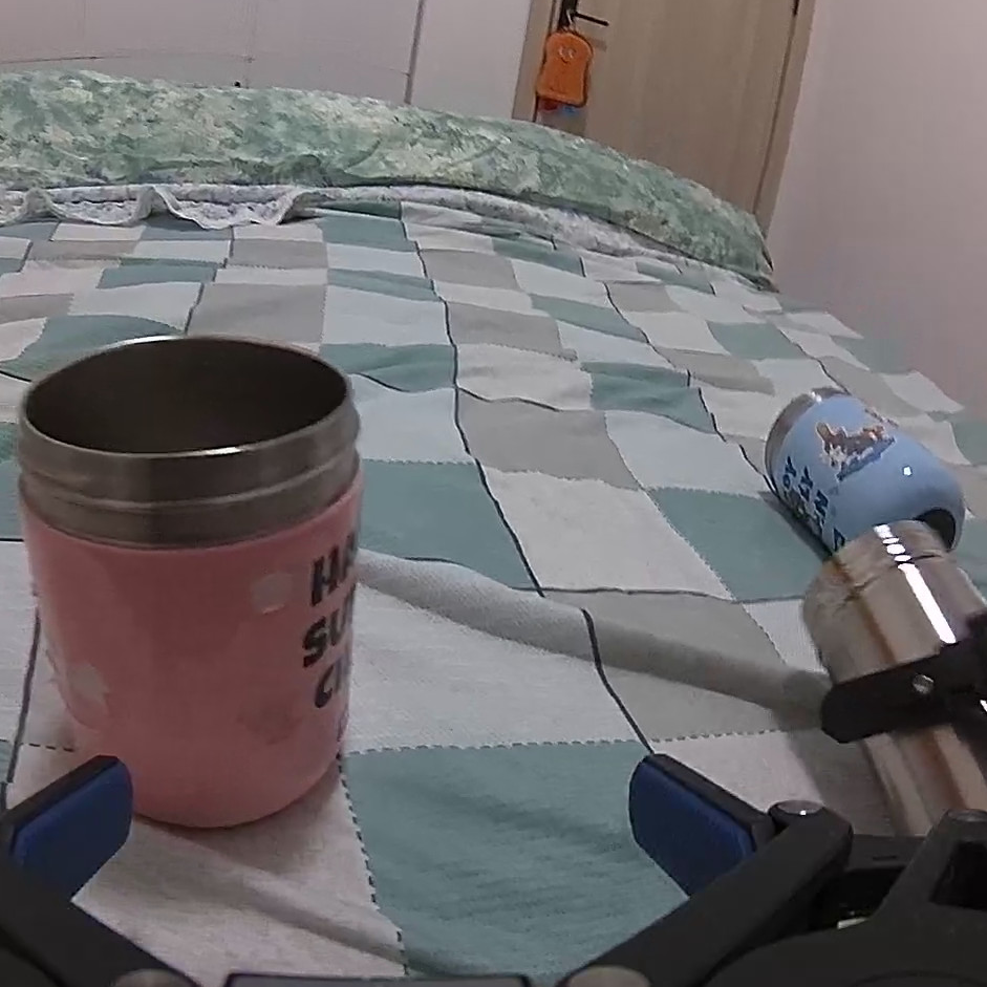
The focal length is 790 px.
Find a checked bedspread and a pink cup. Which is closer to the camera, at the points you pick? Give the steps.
Checked bedspread: pixel (492, 520), depth ≈ 35.9 cm
Pink cup: pixel (193, 583), depth ≈ 15.3 cm
Compare the depths: 15.3 < 35.9
Answer: pink cup
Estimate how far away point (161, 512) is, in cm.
14.6
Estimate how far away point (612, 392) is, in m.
0.535
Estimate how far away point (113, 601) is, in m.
0.155
